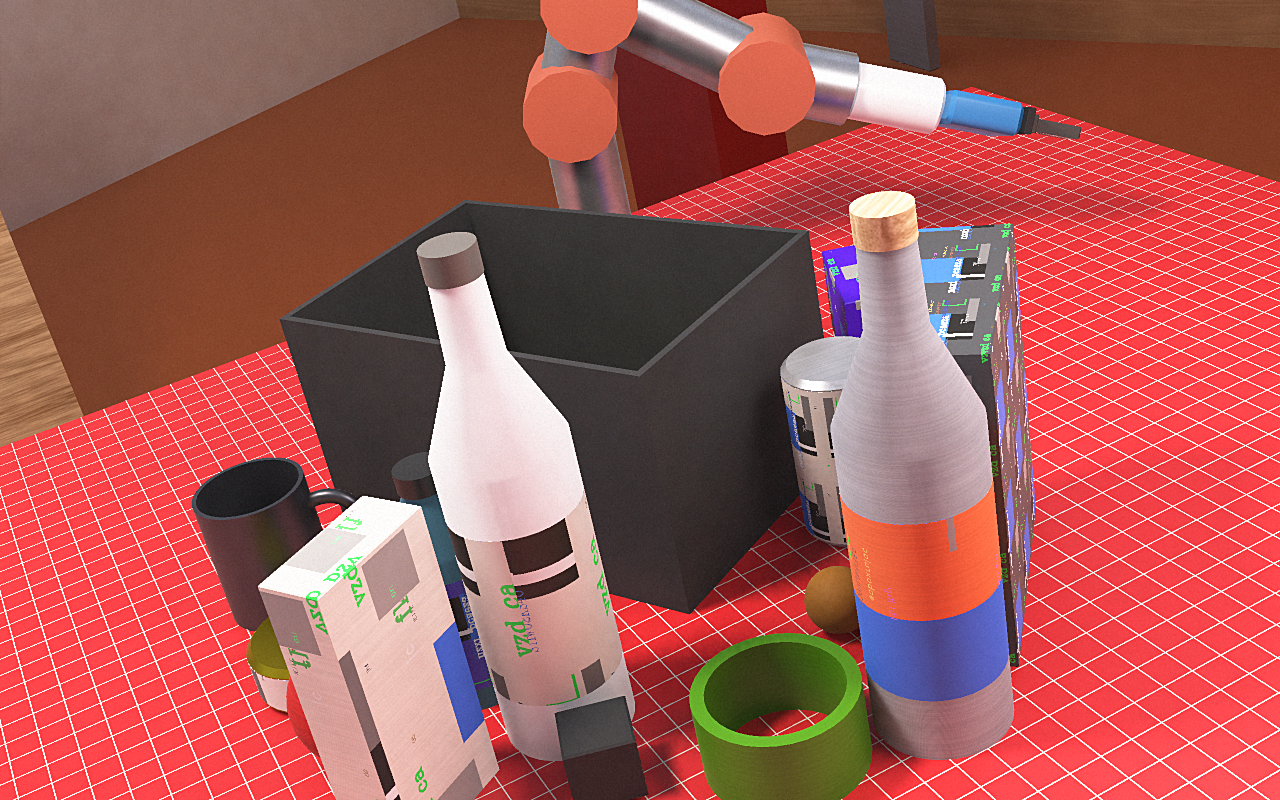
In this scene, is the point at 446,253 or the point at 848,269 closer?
the point at 446,253

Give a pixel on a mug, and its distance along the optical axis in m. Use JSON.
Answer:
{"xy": [261, 531], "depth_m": 1.023}

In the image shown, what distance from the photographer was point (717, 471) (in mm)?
993

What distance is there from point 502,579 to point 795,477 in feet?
0.993

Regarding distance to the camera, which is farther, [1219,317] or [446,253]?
[1219,317]

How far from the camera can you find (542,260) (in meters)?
1.192

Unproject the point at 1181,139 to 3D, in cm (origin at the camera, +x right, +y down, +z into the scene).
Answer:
(113.7, -54.7, 334.9)

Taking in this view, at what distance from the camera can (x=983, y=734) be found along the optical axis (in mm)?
834

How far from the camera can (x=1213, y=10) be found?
12.345 feet

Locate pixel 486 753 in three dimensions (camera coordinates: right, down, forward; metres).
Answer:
(-0.085, 0.196, 0.883)

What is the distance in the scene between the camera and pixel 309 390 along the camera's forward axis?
1101 mm

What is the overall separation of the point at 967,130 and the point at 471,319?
648 mm

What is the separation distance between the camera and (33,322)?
7.542 feet

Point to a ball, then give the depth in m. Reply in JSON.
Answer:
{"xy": [832, 600], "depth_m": 0.923}

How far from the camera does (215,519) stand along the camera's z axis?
1.019m

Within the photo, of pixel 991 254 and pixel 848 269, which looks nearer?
pixel 991 254

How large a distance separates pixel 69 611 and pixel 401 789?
41.8 cm

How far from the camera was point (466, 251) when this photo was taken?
77.4cm

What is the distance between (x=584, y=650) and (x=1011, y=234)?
0.338 metres
